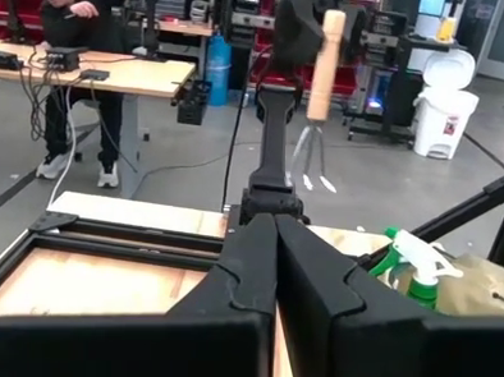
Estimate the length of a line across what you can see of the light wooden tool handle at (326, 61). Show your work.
Real size ≈ 9.2 cm
Endpoints: (315, 119), (336, 11)
Size in pixels = sqrt((336 - 315)^2 + (119 - 11)^2) = 110 px
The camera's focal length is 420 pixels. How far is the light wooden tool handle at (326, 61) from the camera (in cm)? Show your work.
Depth = focal length * real size / size in pixels = 420 * 9.2 / 110 = 35.1 cm
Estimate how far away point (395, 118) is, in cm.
392.7
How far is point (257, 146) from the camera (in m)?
3.49
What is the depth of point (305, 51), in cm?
37.5
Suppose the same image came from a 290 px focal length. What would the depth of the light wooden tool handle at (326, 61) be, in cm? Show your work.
Depth = focal length * real size / size in pixels = 290 * 9.2 / 110 = 24.3 cm
